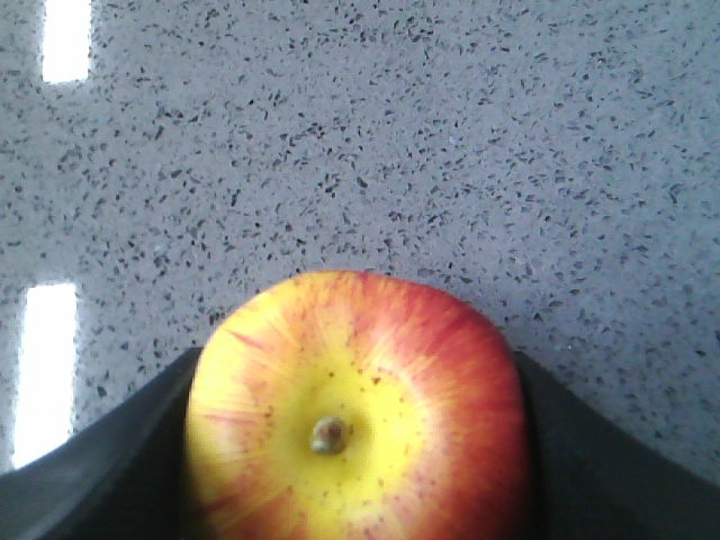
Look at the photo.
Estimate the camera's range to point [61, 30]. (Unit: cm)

19 centimeters

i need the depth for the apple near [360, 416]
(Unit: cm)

10 centimeters

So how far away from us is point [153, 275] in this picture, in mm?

166 millimeters

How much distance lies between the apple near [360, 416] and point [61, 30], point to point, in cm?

18 centimeters

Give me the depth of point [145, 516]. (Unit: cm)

9 centimeters

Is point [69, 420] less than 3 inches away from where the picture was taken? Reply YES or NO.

NO

